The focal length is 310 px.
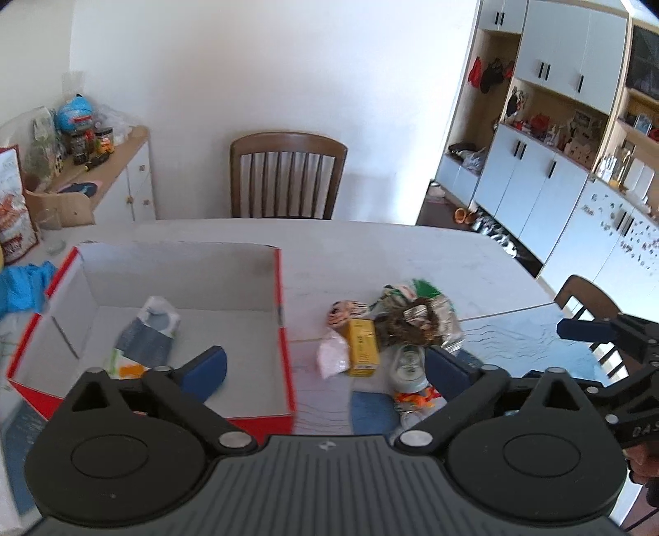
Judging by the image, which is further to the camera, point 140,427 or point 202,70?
point 202,70

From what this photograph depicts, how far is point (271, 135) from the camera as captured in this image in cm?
104.5

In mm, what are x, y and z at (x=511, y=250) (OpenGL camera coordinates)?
(1552, 196, -2250)

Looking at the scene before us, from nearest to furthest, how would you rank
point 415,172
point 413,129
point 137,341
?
1. point 137,341
2. point 413,129
3. point 415,172

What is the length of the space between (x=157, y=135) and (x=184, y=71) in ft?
0.881

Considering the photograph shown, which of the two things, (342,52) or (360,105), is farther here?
(360,105)

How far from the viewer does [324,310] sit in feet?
1.488

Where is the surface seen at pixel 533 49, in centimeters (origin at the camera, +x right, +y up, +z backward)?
(169.3, 182.7, -155.8)

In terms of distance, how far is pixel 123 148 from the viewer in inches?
31.97

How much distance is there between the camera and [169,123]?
3.141 feet

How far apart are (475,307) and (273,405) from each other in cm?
39.6

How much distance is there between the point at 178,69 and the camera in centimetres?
83.7

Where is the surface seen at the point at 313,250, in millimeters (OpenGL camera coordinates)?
(-24, 44, -566)

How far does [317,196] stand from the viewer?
49.91 inches

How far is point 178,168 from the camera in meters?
1.085

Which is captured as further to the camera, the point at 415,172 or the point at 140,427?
the point at 415,172

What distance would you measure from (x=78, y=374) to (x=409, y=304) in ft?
1.504

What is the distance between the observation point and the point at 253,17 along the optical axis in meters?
0.788

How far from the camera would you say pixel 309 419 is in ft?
1.040

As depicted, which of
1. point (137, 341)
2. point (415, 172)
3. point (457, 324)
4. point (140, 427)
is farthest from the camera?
point (415, 172)

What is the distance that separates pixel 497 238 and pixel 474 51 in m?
1.934

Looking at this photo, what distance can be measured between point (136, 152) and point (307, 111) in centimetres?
66.2

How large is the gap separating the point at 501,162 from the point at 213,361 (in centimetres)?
281.6
